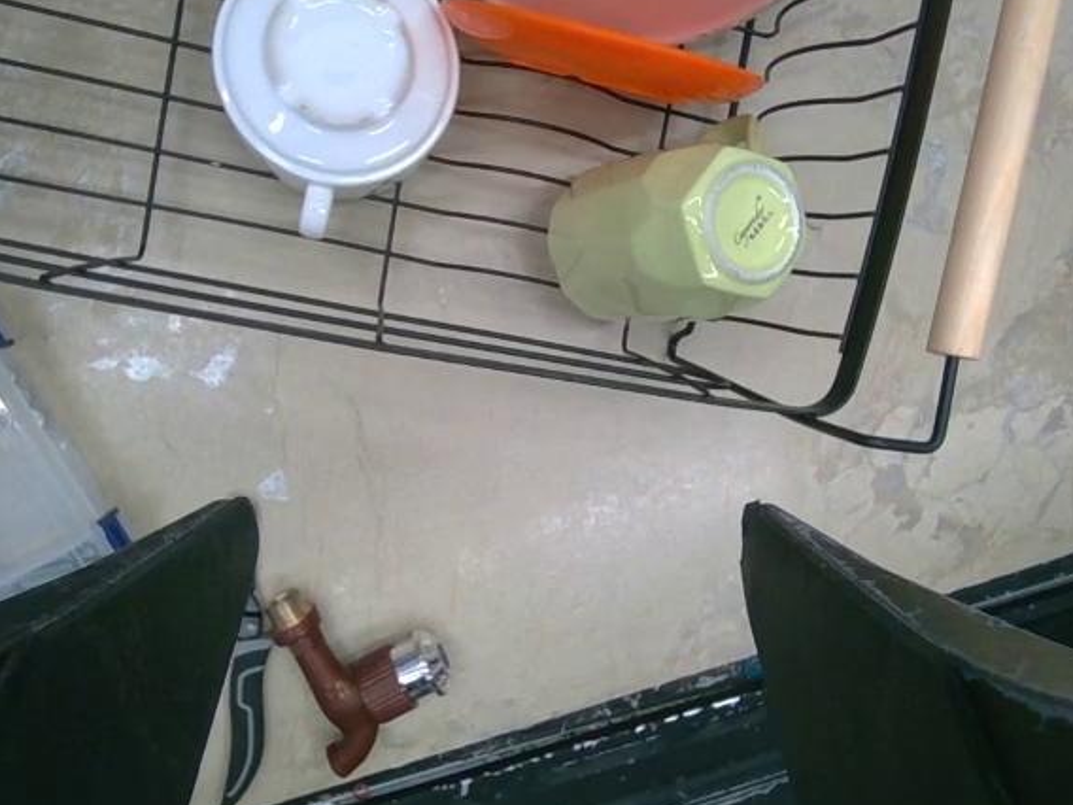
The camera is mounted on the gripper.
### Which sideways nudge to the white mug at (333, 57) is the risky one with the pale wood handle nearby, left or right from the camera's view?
Right

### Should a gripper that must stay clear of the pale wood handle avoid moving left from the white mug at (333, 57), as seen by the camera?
No

